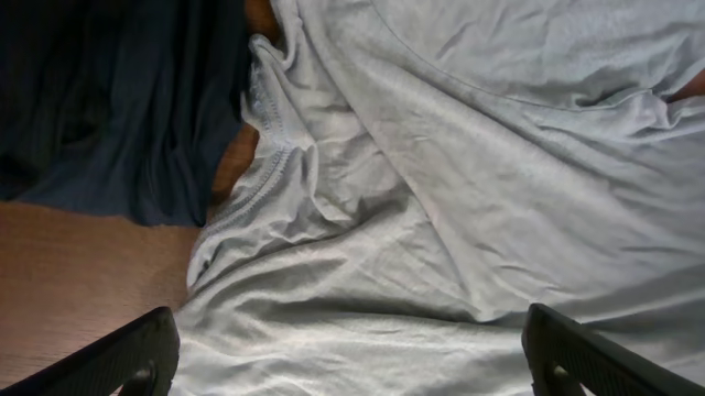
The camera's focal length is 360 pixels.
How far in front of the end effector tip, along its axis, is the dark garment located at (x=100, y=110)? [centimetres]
Roughly 10.6 cm.

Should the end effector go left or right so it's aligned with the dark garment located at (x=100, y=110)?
Left.

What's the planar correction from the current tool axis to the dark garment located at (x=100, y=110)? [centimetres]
Left: 12.5 cm, up: 3.4 cm.

